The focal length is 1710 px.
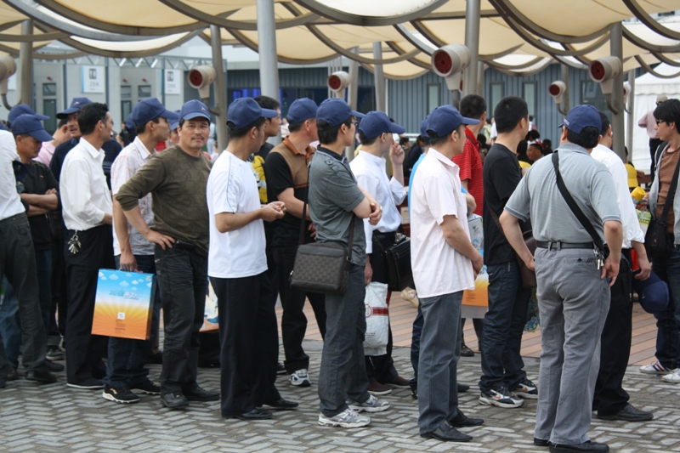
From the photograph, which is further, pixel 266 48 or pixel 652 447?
pixel 266 48

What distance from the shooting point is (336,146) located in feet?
34.8

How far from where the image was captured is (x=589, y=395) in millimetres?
9393

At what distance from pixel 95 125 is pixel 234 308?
8.29ft

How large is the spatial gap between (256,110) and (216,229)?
802 millimetres

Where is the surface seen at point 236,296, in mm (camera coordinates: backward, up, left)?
(-10783, -440, 652)

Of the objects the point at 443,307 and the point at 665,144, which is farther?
the point at 665,144

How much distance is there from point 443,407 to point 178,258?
2425 mm

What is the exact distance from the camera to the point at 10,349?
44.7 feet

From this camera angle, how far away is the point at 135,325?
11.8 metres

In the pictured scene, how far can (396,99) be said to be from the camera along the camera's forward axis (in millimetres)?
66631

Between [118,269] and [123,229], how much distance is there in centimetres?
57

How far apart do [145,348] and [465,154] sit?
2.77m

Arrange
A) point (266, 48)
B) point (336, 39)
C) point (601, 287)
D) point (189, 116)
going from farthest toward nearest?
point (336, 39), point (266, 48), point (189, 116), point (601, 287)

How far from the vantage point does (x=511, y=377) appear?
1159 cm

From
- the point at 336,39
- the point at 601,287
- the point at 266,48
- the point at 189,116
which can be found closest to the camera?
the point at 601,287

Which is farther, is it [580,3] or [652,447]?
[580,3]

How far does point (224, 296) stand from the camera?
10.8m

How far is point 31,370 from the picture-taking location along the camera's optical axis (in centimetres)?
1301

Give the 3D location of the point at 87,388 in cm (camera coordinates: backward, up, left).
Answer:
(-1266, -120, 187)

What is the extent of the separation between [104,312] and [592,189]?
4.23 meters

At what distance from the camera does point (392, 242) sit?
12278mm

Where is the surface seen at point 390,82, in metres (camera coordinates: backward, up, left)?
(-66.80, 5.65, -1.98)
